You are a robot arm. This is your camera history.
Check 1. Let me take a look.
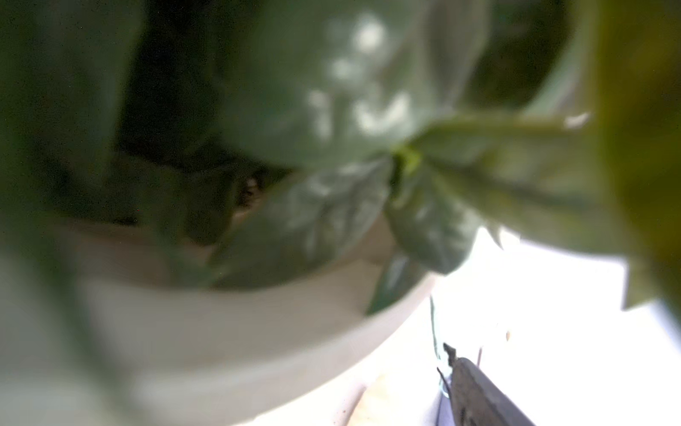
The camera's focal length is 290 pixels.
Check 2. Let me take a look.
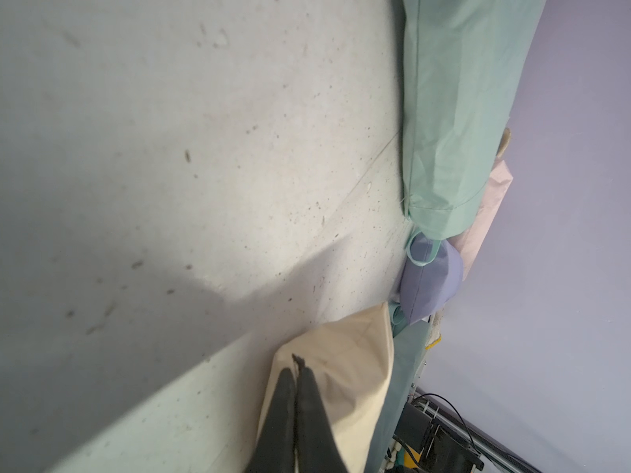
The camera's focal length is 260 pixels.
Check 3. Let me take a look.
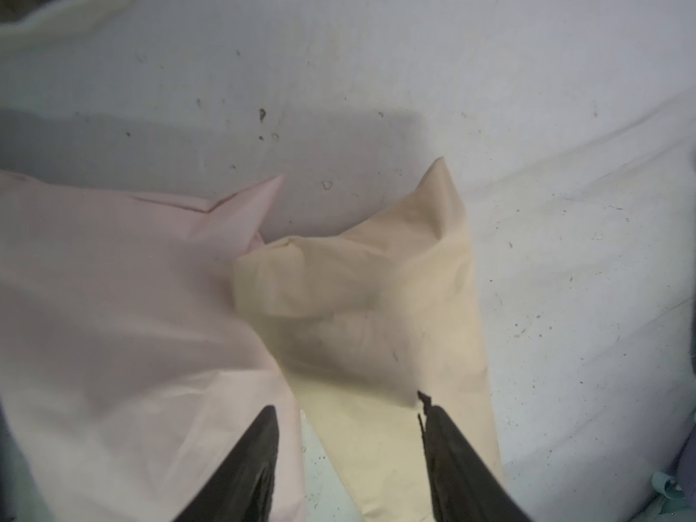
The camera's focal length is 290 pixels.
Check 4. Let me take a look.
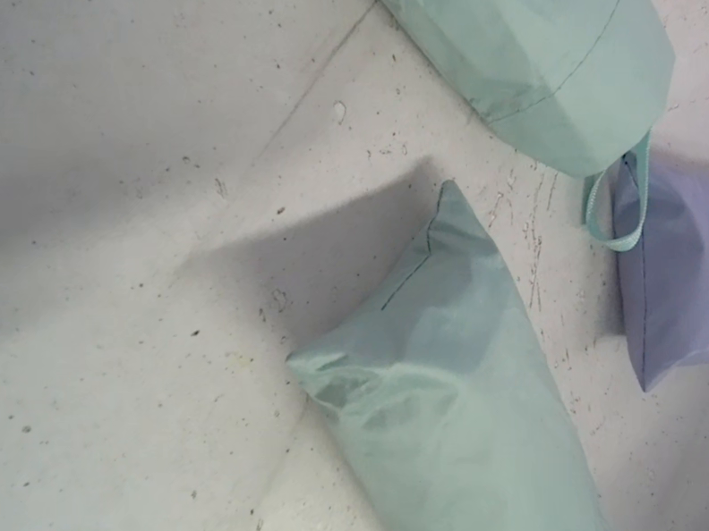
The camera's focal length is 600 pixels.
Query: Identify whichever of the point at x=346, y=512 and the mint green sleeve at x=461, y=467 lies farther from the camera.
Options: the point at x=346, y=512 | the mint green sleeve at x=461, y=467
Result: the point at x=346, y=512
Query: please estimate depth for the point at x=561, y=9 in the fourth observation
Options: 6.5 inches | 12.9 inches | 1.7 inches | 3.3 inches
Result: 6.5 inches
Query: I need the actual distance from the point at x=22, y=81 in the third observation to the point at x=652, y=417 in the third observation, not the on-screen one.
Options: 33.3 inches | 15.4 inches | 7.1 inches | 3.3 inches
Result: 15.4 inches
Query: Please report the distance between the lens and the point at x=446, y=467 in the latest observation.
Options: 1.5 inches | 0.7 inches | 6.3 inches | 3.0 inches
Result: 6.3 inches
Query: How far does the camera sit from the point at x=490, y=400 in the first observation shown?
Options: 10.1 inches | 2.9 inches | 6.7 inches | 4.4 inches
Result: 2.9 inches
